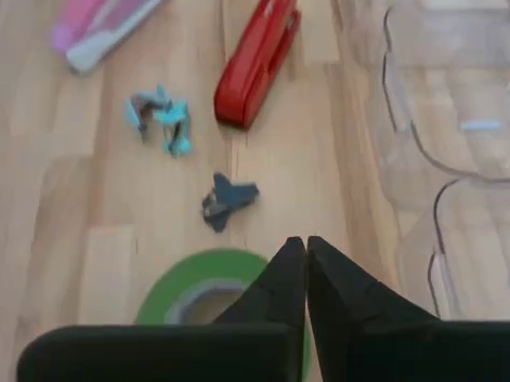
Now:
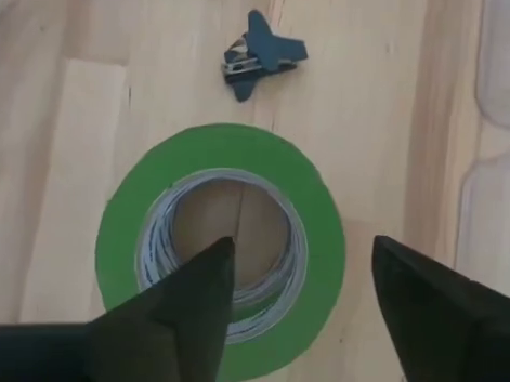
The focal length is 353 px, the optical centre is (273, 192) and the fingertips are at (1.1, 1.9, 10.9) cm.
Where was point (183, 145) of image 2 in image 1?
[182, 269]
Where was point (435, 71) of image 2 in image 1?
[352, 182]
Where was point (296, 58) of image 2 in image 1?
[251, 197]
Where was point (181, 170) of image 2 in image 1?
[182, 286]
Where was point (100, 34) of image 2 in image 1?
[111, 205]
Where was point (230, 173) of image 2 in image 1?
[219, 283]
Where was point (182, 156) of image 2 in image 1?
[183, 276]
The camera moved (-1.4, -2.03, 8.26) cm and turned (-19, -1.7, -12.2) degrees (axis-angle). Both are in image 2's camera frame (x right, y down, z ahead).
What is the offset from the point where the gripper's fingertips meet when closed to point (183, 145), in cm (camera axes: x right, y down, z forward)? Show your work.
In image 1: (182, 269)
Lens distortion: small
Corrected for the turn = (182, 269) rotated by (19, 1.7, 12.2) degrees = (192, 132)
Shift in y = 132 - 145 = -13 px
Pixels from centre = 132 - 192 = -60 px
Depth = (focal length × move down - pixels from centre × move ahead) / shift = (353 × (-2.03) - (-60) × 8.26) / (-13) = (-716.59 - (-495.6)) / (-13) = -220.99 / (-13) = 17.0 cm
Right of the camera = (x - centre x) × depth / focal length = (183 - 273) × 17.0 / 353 = -4.3 cm
Down from the camera = (y - centre y) × depth / focal length = (145 - 192) × 17.0 / 353 = -2.3 cm
From the fingertips = (right, down, depth) - fingertips = (-4.3, -2.3, 17.0) - (1.1, 1.9, 10.9) = (-5.4, -4.2, 6.1) cm
Is that point where the fingertips would close? no
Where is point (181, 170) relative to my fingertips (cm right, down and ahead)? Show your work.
In image 1: (182, 286)
Lens distortion: small
Corrected for the turn = (182, 286) rotated by (19, 1.7, 12.2) degrees = (190, 148)
Shift in y = 148 - 170 = -22 px
Pixels from centre = 148 - 192 = -44 px
Depth = (focal length × move down - pixels from centre × move ahead) / shift = (353 × (-2.03) - (-44) × 8.26) / (-22) = (-716.59 - (-363.44)) / (-22) = -353.15 / (-22) = 16.1 cm
Right of the camera = (x - centre x) × depth / focal length = (181 - 273) × 16.1 / 353 = -4.2 cm
Down from the camera = (y - centre y) × depth / focal length = (170 - 192) × 16.1 / 353 = -1.0 cm
From the fingertips = (right, down, depth) - fingertips = (-4.2, -1.0, 16.1) - (1.1, 1.9, 10.9) = (-5.3, -2.9, 5.2) cm
Is that point where the fingertips would close? no
